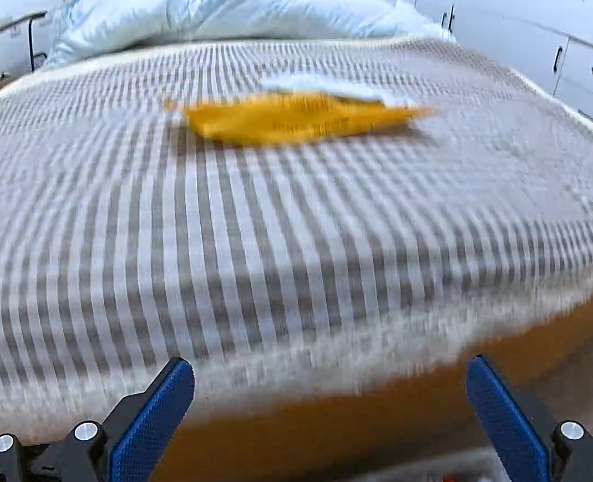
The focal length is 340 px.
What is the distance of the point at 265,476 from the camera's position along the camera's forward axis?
0.272 m

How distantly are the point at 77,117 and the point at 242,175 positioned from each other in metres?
0.295

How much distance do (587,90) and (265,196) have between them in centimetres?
146.6

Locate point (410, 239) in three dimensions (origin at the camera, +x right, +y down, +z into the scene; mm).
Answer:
(56, -1, 163)

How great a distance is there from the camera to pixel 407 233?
16.4cm

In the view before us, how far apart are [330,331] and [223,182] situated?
0.101 m

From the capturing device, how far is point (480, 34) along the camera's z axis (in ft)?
4.525

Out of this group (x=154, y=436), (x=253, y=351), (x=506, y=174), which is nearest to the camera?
(x=154, y=436)

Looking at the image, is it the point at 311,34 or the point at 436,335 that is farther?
the point at 311,34

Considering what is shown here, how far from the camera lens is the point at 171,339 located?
5.47 inches

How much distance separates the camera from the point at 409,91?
1.432ft

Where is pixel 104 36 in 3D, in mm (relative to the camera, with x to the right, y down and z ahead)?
(-671, -702, 877)

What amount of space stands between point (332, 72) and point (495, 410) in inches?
20.22

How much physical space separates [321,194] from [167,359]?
0.115 meters

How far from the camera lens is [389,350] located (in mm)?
159

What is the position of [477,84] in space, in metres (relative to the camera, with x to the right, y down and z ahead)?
(0.362, -0.331, 0.577)

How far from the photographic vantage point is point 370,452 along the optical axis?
0.325m

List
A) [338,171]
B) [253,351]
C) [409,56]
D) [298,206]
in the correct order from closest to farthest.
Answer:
[253,351] → [298,206] → [338,171] → [409,56]

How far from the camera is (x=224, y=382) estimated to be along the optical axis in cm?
14.2

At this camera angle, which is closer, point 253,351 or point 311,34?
point 253,351

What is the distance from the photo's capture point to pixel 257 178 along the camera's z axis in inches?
7.65

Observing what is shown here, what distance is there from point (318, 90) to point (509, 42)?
153.2cm

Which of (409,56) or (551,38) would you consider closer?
(409,56)
